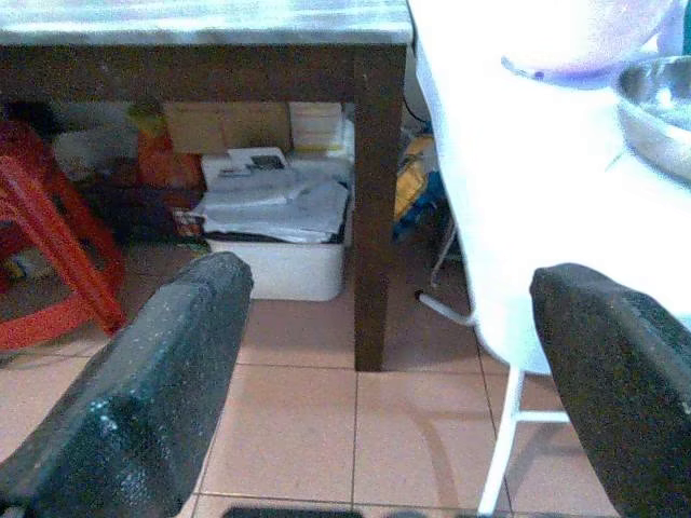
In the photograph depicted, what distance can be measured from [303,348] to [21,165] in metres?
0.656

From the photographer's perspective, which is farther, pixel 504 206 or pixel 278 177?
pixel 278 177

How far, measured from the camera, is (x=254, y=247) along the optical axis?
973mm

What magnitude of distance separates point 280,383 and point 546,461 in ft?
1.773

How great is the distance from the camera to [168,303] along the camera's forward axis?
72mm

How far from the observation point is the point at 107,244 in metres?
1.079

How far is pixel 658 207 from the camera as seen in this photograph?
219 mm

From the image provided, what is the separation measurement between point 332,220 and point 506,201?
2.399ft

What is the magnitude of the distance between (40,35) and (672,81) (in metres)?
0.595

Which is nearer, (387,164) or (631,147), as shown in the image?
(631,147)

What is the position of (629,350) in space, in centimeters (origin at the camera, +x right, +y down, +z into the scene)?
(4.4, 1.5, 6.8)

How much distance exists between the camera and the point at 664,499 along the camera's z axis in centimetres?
6.4

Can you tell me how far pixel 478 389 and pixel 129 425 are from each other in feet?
3.142

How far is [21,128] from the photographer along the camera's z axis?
2.795ft

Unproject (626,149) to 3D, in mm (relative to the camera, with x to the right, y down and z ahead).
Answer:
(167, -62, 261)

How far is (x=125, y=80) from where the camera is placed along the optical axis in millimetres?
540

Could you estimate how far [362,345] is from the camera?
897 mm

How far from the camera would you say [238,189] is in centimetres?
102.3

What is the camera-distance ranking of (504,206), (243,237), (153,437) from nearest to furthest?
(153,437) → (504,206) → (243,237)

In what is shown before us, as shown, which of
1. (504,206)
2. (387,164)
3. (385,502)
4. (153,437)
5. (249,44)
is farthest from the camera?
(385,502)

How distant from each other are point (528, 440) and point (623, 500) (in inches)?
35.09

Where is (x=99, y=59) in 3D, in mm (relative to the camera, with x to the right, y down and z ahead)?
(-294, -230, 522)

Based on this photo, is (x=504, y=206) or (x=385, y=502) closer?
(x=504, y=206)
